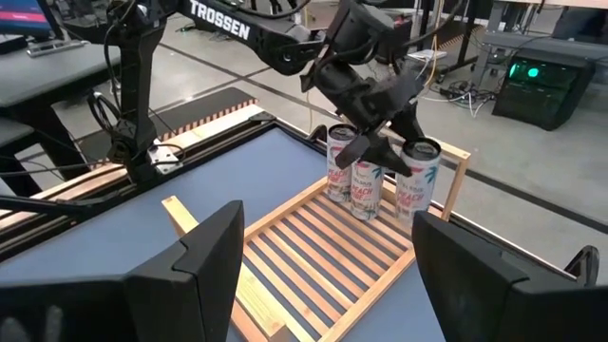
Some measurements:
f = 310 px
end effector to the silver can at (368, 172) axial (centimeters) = 39.0
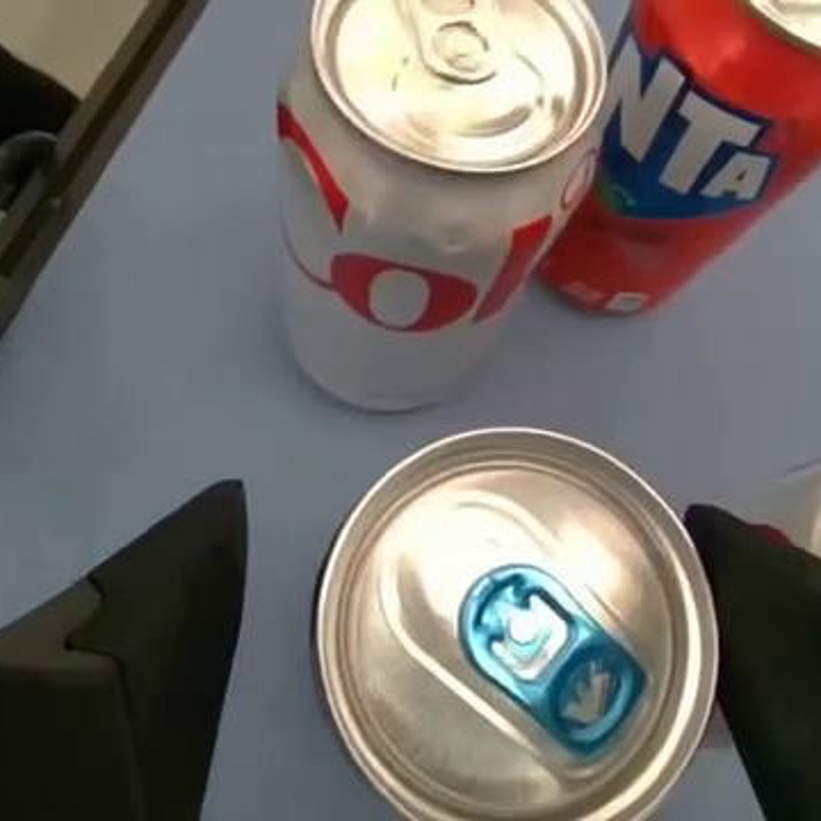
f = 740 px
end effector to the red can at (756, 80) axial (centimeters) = 7.2
